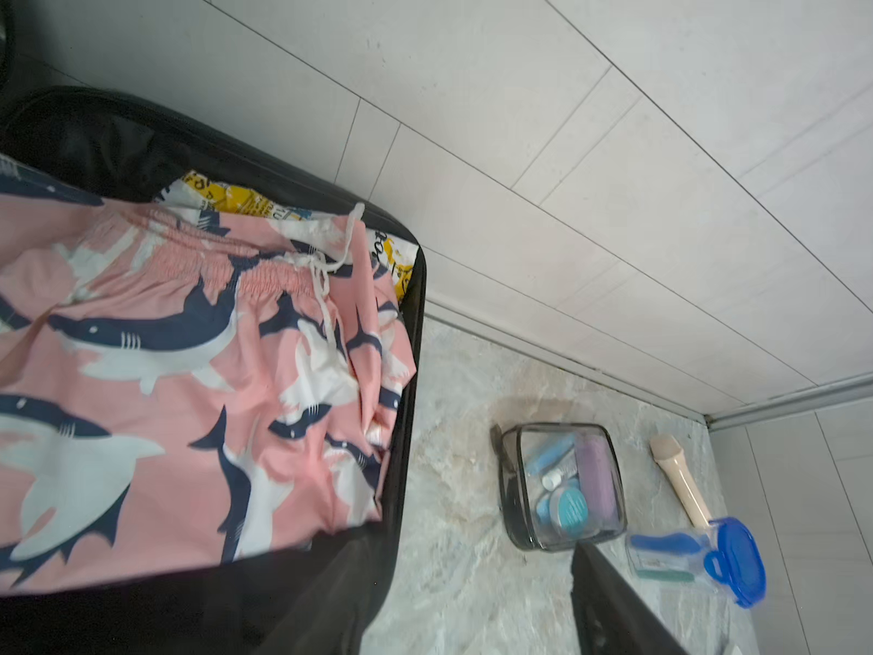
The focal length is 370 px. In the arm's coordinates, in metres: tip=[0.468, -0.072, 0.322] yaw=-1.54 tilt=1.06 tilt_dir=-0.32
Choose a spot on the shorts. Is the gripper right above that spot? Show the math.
Shorts: pixel (161, 369)
Going straight down, the gripper lands at: (300, 560)
Offset right in the image: about -0.118 m
Offset up in the image: about 0.114 m
Image right, in the arm's axes = (cos(yaw), sin(yaw)) = (cos(-1.54), sin(-1.54)) = (0.031, -1.000)
Image up, in the arm's axes = (-sin(yaw), cos(yaw)) = (1.000, 0.031)
Move = offset right * image right + offset up * image up = -0.118 * (0.031, -1.000) + 0.114 * (1.000, 0.031) = (0.110, 0.122) m
Goal = tip + move = (0.468, -0.072) + (0.110, 0.122) = (0.578, 0.050) m
Length of the move = sqrt(0.110^2 + 0.122^2) = 0.164 m
Lined up (within 0.02 m)? 0.164 >= 0.02, so no
